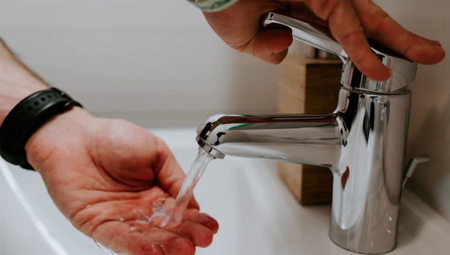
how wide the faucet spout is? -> 2.8 centimeters wide.
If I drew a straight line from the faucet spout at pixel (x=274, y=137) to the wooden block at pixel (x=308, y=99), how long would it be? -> Around 10.1 centimeters, point to point.
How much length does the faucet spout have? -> Around 9.5 centimeters, longest side.
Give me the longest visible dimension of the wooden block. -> About 12.0 centimeters.
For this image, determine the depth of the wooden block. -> Close to 48.6 centimeters.
